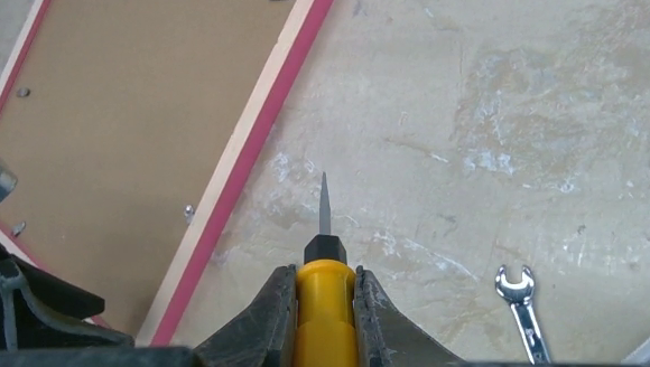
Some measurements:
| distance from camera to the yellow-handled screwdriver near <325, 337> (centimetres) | 11 |
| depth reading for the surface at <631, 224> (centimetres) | 24 |
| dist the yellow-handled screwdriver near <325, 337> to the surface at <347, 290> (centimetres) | 2 |
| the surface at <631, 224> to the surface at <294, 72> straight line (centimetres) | 23 |
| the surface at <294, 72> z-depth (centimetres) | 36 |
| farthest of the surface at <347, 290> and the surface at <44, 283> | surface at <44, 283> |
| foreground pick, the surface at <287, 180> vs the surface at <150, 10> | surface at <287, 180> |
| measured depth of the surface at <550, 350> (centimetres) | 25 |
